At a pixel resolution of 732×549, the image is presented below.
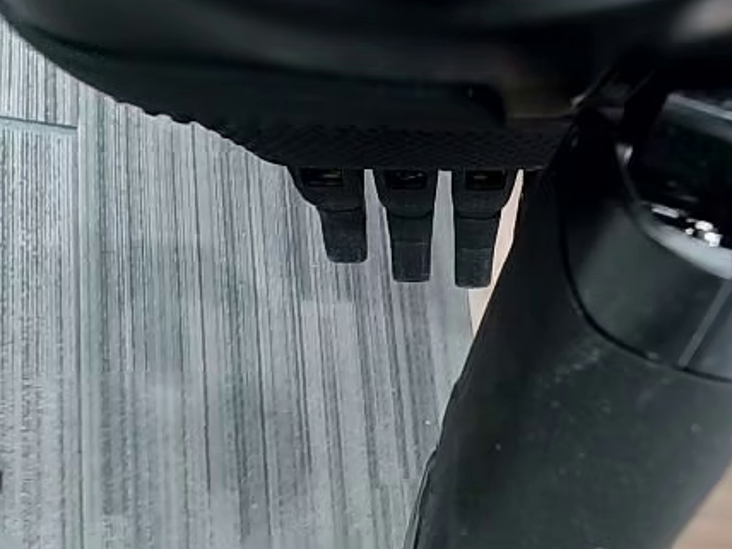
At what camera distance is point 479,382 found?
7.6cm

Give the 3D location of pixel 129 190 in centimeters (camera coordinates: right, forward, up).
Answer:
(-26.8, 65.5, 9.8)

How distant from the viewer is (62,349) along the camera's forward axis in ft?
1.987

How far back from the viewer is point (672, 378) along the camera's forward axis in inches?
2.19

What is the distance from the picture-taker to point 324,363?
0.719m

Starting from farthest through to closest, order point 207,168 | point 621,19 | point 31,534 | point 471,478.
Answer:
point 207,168 > point 31,534 > point 471,478 > point 621,19

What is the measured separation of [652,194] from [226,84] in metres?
0.052

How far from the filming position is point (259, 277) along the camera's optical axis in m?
0.701

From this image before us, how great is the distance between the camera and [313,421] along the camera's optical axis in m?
0.703

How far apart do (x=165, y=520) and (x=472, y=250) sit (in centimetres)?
58.0

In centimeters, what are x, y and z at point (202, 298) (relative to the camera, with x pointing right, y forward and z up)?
(-19.1, 66.9, -2.8)

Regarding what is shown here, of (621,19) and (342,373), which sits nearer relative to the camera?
(621,19)

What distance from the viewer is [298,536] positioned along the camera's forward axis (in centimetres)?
67.0

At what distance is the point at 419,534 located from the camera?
0.302 feet

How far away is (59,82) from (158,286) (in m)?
0.252

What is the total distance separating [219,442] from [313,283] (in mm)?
221

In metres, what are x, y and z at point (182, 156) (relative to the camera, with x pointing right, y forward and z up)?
(-0.221, 0.684, 0.146)

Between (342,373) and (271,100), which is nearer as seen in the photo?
(271,100)

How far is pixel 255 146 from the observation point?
91mm

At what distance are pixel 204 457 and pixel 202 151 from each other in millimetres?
368

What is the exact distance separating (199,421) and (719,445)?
648mm

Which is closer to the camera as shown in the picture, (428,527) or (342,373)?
(428,527)

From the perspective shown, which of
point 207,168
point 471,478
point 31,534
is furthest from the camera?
point 207,168
